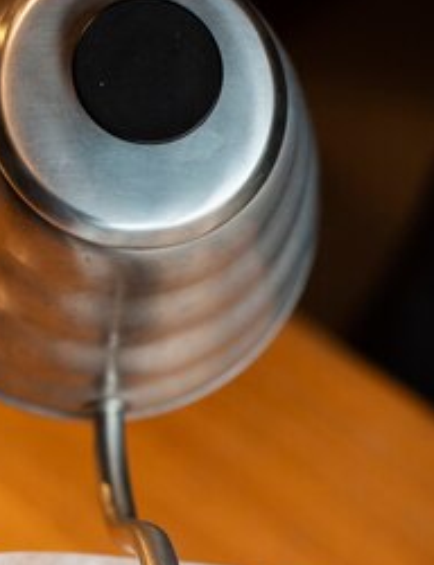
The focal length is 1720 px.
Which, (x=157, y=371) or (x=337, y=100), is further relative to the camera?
(x=337, y=100)

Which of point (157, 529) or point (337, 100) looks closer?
point (157, 529)

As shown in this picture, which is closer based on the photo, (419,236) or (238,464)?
(238,464)

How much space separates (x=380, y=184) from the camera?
197cm

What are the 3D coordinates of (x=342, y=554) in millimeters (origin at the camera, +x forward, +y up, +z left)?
(915, -146, -67)

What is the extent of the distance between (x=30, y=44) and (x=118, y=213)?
0.06 meters

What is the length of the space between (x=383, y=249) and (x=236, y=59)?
133cm

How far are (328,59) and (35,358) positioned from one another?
151 cm

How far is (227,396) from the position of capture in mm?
973

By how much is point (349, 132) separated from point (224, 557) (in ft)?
3.83

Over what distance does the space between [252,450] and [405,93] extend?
1.19 meters

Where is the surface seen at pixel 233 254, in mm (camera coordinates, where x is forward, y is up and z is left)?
(597, 10, -6)

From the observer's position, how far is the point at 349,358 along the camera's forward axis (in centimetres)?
101

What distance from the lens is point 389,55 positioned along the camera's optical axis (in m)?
2.13

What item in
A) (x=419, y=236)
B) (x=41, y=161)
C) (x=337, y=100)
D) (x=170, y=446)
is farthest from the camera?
(x=337, y=100)

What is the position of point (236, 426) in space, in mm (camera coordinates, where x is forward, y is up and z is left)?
(961, -80, -11)

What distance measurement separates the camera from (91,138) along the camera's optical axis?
0.55 m

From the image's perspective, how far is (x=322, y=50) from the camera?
2.10 m

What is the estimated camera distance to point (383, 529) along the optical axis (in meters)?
0.93

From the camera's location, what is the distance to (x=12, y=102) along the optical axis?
22.0 inches

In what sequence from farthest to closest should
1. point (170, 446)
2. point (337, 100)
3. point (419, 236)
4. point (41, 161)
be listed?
point (337, 100)
point (419, 236)
point (170, 446)
point (41, 161)

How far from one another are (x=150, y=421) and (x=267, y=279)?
1.06 feet

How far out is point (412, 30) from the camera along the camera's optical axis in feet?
7.11
